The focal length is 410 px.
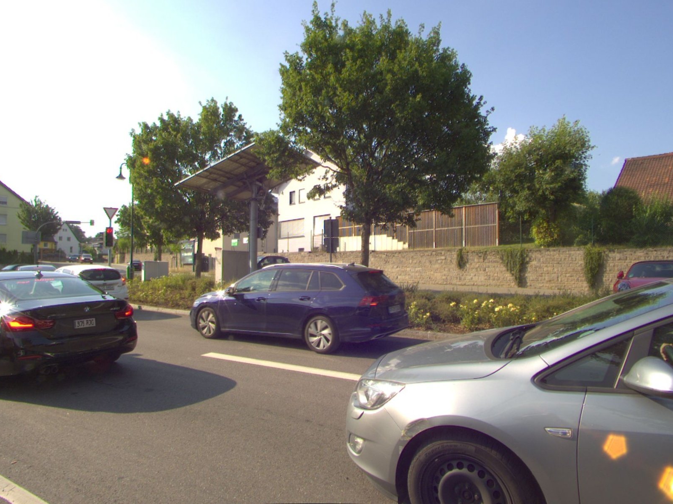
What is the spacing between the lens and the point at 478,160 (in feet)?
31.2

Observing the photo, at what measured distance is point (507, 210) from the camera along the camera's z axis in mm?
25908

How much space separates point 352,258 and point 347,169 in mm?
18020

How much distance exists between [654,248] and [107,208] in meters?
27.8

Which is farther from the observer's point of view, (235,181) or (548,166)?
(548,166)

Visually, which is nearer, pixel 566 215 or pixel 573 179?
pixel 573 179

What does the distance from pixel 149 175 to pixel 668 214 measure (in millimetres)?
22532

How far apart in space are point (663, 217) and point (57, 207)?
63766 mm

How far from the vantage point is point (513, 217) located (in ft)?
85.4

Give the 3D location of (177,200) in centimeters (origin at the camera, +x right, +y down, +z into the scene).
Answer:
(-638, -200, 1626)

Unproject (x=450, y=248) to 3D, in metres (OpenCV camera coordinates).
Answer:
(6.70, -0.17, 24.86)

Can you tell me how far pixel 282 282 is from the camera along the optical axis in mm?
7359

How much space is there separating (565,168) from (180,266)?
4420cm

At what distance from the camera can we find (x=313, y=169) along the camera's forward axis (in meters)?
11.4

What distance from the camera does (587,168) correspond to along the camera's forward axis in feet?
76.2

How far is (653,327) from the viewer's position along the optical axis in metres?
2.35

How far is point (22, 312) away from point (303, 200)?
1477 inches

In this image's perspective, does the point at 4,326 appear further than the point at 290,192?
No

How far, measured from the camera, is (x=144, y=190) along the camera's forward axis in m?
17.5

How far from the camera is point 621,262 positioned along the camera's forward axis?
1862cm

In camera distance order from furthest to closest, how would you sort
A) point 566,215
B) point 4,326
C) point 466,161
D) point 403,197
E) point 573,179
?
point 566,215 → point 573,179 → point 403,197 → point 466,161 → point 4,326

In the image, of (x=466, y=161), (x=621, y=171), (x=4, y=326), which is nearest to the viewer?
(x=4, y=326)

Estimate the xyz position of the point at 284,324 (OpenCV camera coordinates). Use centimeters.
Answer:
(-93, 124, 721)
